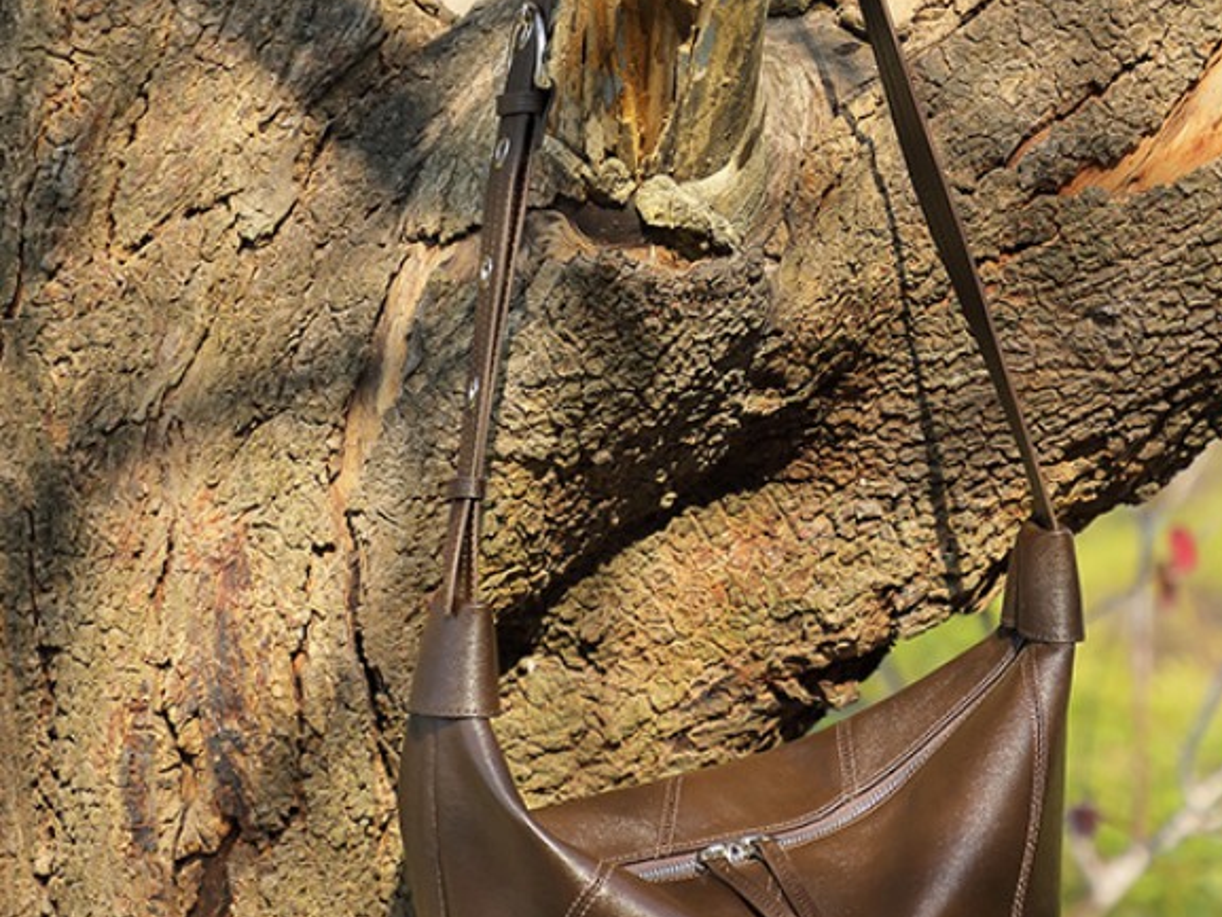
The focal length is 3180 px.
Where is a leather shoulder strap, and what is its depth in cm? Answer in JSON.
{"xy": [532, 119], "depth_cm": 126.6}
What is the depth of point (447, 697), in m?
1.239
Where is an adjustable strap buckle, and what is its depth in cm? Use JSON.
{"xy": [526, 70], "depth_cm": 126.5}
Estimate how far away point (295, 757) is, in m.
1.324
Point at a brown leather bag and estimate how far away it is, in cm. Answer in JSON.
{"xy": [771, 843], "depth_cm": 129.4}
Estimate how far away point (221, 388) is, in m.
1.329
